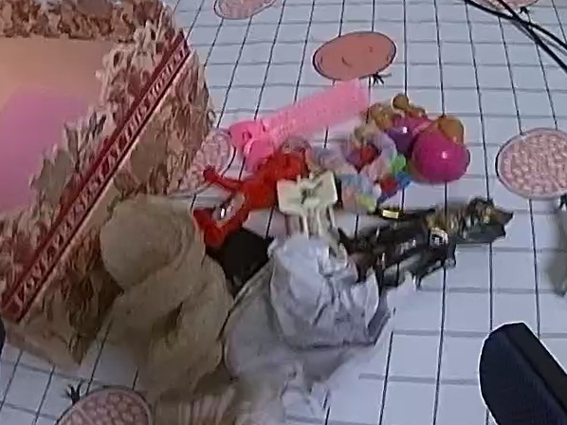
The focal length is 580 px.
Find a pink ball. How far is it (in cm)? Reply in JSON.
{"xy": [437, 157], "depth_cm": 35.3}
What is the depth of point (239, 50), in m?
0.519
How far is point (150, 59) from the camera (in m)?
0.374
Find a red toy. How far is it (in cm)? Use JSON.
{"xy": [283, 166], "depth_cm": 36.8}
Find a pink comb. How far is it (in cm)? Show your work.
Location: (342, 102)
Edge pixels: (236, 150), (364, 85)
Size in the image = sqrt((364 - 236)**2 + (150 - 85)**2) = 144 px
Actual size ~ 10.8 cm
Distance from the camera = focal length * actual size / size in the image = 580 * 10.8 / 144 = 43.5 cm
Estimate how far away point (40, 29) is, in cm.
46.9
